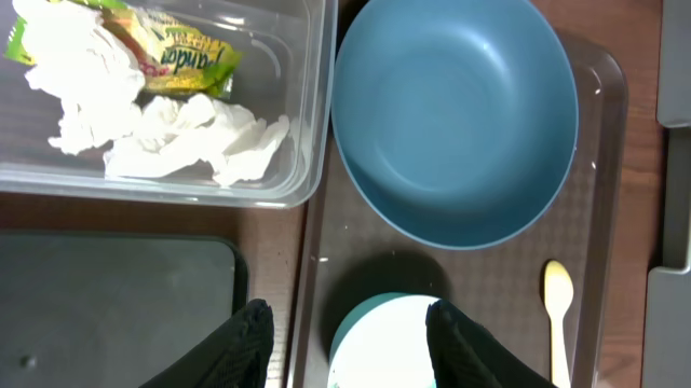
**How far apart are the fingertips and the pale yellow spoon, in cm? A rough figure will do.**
about 31 cm

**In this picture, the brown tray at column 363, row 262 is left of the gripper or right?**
right

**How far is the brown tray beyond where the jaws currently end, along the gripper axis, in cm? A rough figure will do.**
about 16 cm

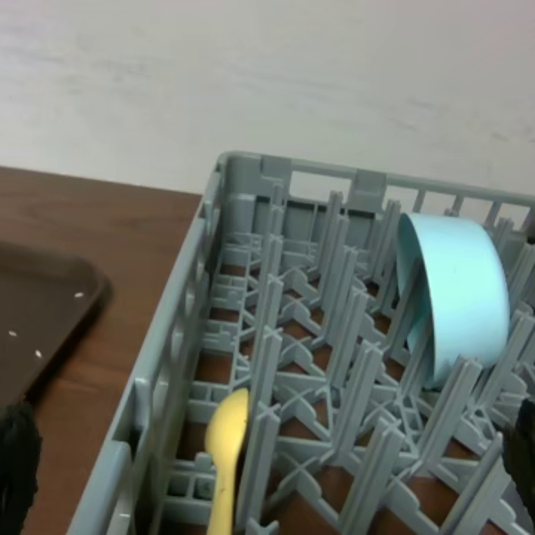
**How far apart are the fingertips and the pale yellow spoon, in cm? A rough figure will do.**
about 18 cm

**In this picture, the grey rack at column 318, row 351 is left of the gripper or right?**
right

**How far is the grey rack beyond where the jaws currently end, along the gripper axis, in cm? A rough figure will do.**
about 24 cm

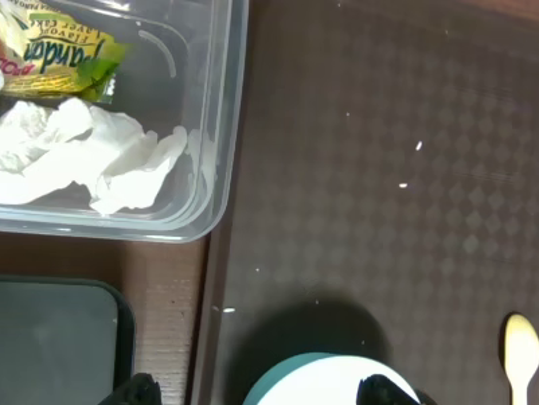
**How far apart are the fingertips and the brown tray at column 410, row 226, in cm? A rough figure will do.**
about 24 cm

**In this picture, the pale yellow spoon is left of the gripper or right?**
right

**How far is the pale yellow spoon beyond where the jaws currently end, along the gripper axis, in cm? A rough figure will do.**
about 19 cm

